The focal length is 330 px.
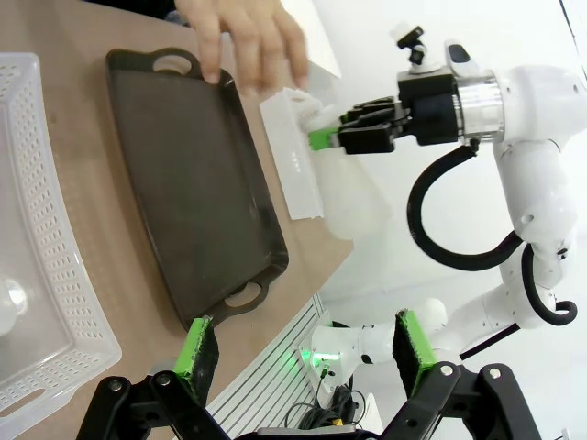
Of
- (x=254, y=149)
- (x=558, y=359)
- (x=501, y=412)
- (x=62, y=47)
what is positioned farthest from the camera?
(x=558, y=359)

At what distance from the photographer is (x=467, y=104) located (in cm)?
28.9

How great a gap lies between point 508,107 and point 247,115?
0.495m

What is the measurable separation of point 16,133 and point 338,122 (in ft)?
1.127

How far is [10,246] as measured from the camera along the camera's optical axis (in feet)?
0.758

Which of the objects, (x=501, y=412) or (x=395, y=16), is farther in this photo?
(x=395, y=16)

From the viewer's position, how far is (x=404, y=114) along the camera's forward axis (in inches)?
12.62

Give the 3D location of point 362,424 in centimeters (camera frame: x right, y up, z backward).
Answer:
(27.2, -78.0, -111.4)

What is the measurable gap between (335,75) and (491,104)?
1.236 m

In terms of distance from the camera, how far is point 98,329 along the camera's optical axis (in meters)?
0.245

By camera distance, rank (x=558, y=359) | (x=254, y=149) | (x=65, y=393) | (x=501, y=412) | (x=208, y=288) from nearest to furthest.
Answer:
(x=501, y=412), (x=65, y=393), (x=208, y=288), (x=254, y=149), (x=558, y=359)

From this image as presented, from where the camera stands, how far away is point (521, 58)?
1133 mm

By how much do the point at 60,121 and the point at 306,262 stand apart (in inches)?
22.39

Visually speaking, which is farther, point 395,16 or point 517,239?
point 395,16

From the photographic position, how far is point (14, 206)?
24.0 cm

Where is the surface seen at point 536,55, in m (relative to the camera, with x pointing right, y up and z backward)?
(1.129, 0.786, -1.098)

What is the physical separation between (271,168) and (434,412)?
0.643m

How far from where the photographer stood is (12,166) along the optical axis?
0.241 metres

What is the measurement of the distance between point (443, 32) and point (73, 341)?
5.374ft

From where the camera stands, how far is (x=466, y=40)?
1.199 metres

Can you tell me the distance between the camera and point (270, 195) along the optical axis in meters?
0.611

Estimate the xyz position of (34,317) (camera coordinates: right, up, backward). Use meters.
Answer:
(-0.247, -0.089, -0.240)
